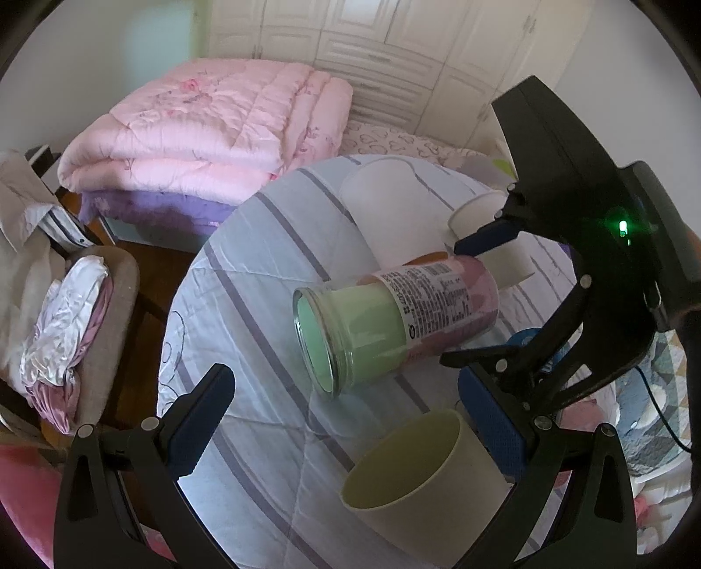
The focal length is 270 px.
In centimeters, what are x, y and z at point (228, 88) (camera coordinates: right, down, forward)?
(-40.8, -70.8, 69.7)

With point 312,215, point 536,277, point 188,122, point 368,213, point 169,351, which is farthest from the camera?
point 188,122

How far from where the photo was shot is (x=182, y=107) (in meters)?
0.57

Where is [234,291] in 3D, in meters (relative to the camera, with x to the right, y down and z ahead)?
(-0.080, 0.003, 0.186)

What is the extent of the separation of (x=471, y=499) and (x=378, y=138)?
4.610 ft

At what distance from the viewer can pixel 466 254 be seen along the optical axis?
0.19 metres

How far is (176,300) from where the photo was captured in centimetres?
18.1

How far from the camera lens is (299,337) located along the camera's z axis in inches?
6.80

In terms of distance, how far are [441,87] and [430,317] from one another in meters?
1.87

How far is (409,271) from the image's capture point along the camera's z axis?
0.16 m

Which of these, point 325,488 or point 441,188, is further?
point 441,188

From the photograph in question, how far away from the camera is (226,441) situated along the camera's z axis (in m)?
0.13

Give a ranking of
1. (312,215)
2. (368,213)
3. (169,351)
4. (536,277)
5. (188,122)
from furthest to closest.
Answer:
(188,122)
(536,277)
(312,215)
(368,213)
(169,351)

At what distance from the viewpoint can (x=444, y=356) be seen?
15.6 cm

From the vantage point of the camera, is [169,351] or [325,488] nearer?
[325,488]

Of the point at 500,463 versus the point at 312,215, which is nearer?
the point at 500,463

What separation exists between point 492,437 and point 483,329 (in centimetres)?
10.5

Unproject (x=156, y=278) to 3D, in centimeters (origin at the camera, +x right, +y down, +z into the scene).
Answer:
(-73.6, -3.7, 87.2)

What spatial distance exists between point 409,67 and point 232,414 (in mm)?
1901

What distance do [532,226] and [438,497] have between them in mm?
163

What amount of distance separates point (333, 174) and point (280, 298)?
0.16 m

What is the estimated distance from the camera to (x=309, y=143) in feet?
2.37

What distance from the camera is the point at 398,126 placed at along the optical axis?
64.19 inches
